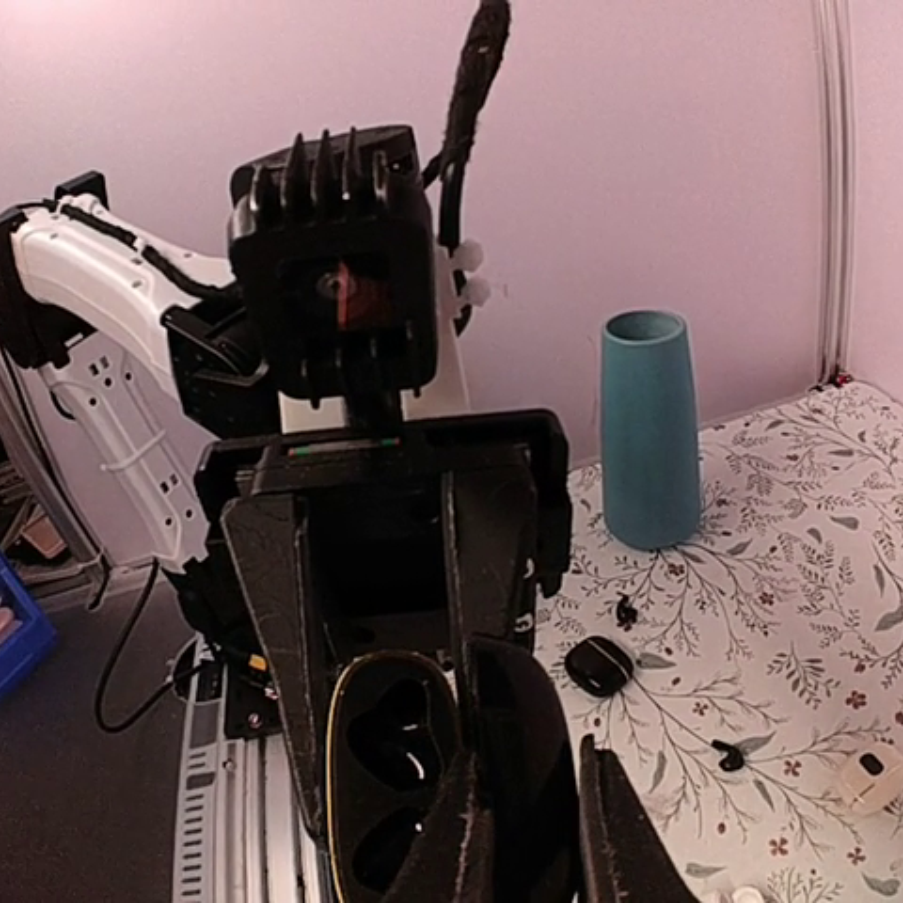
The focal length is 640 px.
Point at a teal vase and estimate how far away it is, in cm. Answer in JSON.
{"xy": [649, 405], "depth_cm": 52.1}
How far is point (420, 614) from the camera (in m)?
0.175
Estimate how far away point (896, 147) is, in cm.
59.4
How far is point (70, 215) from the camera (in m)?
0.312
